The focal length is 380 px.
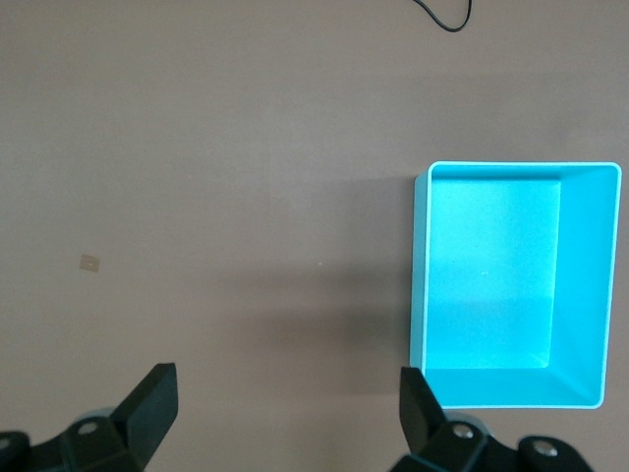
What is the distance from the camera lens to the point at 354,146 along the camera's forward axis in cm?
56.7

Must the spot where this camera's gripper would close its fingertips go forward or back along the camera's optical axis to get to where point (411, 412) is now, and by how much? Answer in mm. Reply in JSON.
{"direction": "back", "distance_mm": 36}

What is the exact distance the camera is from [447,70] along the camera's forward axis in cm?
55.7

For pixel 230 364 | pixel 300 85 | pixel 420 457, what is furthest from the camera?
pixel 230 364

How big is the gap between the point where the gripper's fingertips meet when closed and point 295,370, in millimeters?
459

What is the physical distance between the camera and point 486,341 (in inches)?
23.35

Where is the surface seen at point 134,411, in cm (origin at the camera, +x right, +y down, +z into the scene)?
(-5.6, 5.3, 11.6)

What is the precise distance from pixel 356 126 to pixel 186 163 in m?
0.260

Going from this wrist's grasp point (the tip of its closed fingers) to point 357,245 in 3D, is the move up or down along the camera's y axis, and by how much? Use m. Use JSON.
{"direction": "up", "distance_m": 0.048}

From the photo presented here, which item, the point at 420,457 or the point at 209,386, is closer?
the point at 420,457

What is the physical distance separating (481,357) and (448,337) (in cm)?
6.1

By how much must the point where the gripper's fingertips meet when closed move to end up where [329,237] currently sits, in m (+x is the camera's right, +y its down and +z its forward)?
(0.030, -0.060, 0.415)

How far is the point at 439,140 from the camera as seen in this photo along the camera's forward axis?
566mm

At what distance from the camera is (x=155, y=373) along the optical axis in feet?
0.458

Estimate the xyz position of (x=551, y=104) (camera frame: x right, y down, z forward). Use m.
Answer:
(0.350, -0.198, 0.562)

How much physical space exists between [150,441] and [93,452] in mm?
33

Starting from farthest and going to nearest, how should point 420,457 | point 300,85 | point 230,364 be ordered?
point 230,364, point 300,85, point 420,457

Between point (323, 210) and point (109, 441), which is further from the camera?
point (323, 210)

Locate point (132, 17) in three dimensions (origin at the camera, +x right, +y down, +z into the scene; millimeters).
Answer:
(-269, -321, 549)

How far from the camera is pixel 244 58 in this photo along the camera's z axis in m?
0.555

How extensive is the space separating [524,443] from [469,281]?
0.518m

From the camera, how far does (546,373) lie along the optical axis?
57.9cm

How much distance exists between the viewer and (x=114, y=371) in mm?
597

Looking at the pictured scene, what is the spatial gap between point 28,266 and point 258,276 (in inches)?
14.09

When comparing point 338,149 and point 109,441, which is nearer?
point 109,441

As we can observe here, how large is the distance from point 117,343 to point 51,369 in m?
0.115

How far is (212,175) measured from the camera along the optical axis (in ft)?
1.870
